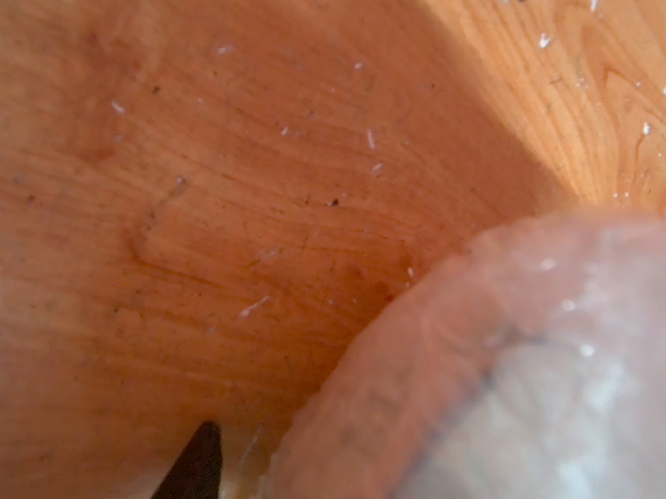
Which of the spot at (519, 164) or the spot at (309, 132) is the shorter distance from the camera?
the spot at (309, 132)

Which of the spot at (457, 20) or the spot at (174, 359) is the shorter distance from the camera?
the spot at (174, 359)

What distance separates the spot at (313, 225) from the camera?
9.7cm

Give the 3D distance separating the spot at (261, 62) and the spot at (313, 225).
3.9cm

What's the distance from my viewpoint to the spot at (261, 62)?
8.1cm

